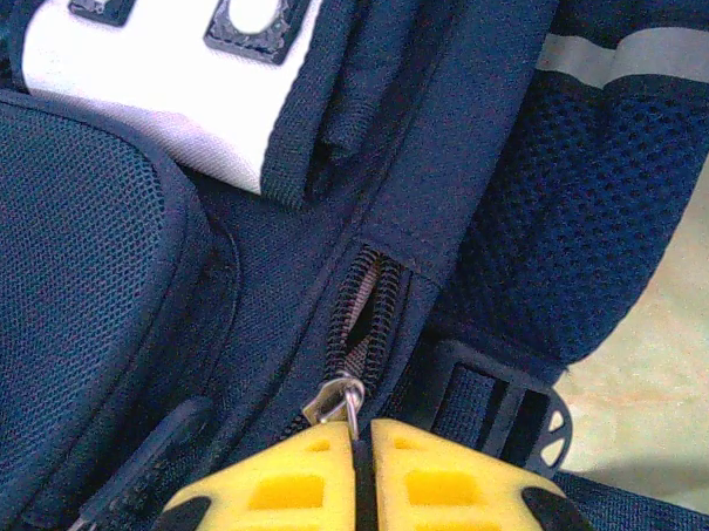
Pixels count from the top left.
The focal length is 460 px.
the point at (340, 504) depth from viewpoint: 61 mm
deeper of the point at (392, 86) and the point at (564, 501): The point at (392, 86)
the point at (606, 414) depth: 169 mm
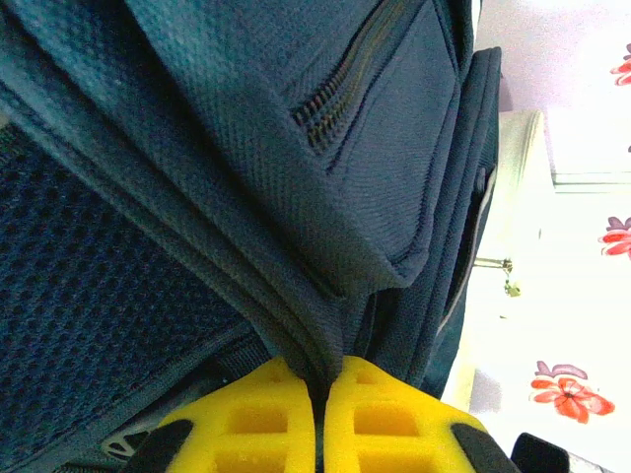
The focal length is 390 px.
the point at (574, 144) depth from viewpoint: 610 mm
deeper of the point at (597, 281) and the point at (166, 334): The point at (597, 281)
the point at (104, 328) depth: 71 mm
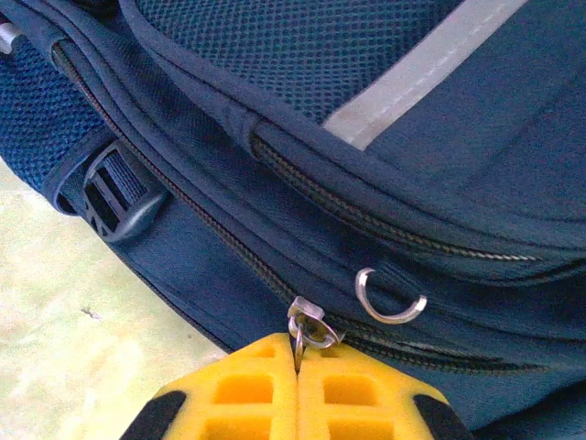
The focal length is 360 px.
the point at (447, 181) depth from viewpoint: 78 mm
the point at (151, 383) depth: 172 mm
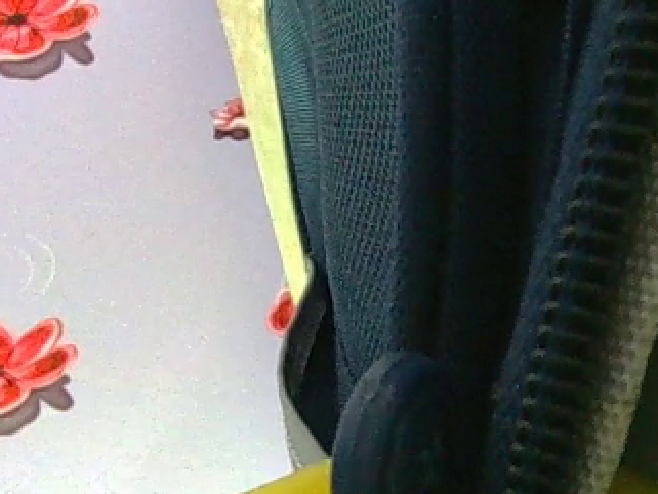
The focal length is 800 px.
the point at (216, 101) depth from viewpoint: 700 mm
the point at (261, 74) depth: 548 mm
